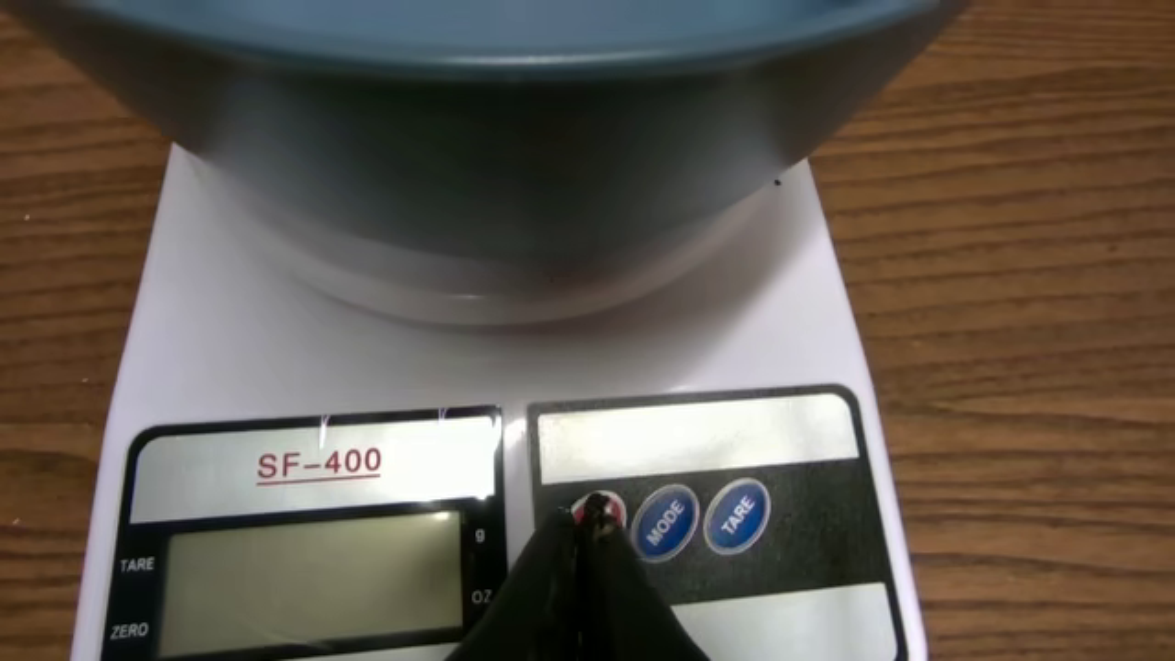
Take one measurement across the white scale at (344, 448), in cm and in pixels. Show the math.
Real span ≈ 15.0 cm
Opposite edges: (112, 404), (874, 404)
Span in the image = 874 - 112 = 762 px
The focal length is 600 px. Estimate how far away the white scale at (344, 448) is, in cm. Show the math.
Depth = focal length * real span / span in the image = 600 * 15.0 / 762 = 11.8 cm
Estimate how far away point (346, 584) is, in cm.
10.5
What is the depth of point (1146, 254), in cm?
17.4
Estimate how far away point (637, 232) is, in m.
0.098
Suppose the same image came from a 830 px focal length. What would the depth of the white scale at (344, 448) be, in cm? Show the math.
Depth = focal length * real span / span in the image = 830 * 15.0 / 762 = 16.3 cm
